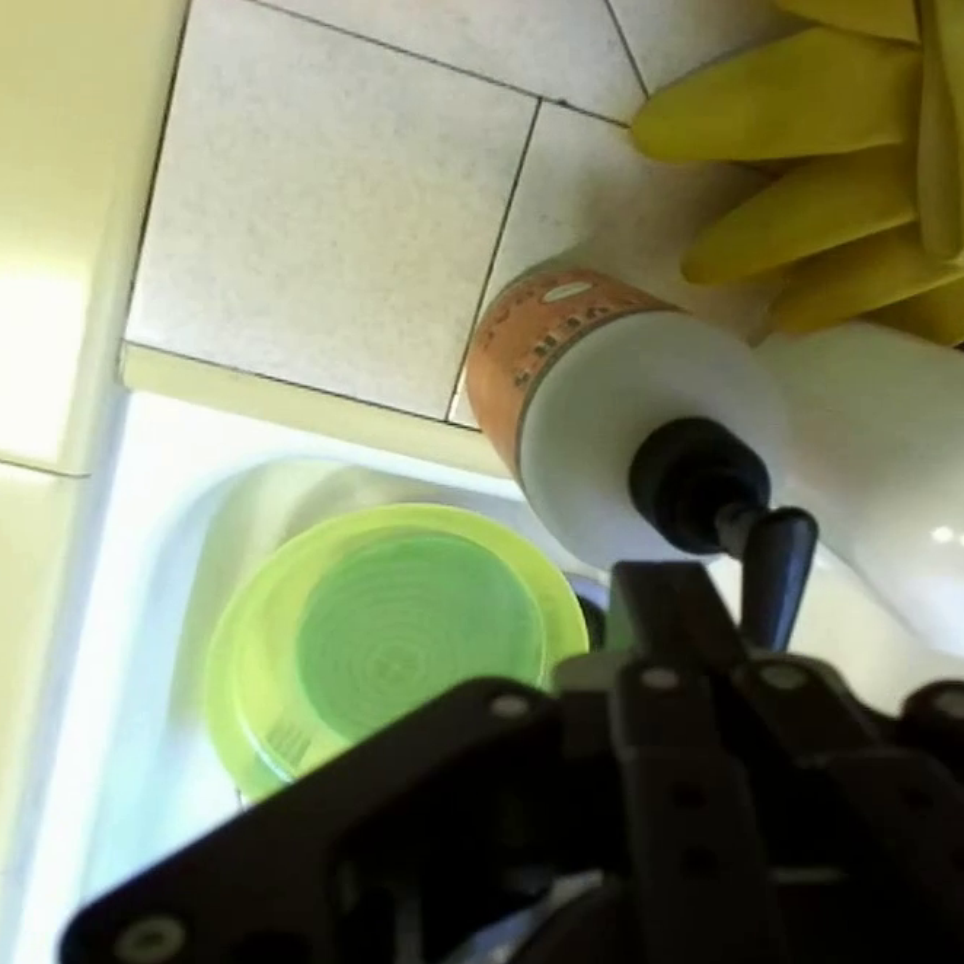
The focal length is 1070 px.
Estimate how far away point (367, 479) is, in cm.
50.4
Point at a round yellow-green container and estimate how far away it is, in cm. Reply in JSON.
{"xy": [404, 602], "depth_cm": 51.3}
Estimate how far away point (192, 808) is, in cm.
58.5
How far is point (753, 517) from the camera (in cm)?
20.5
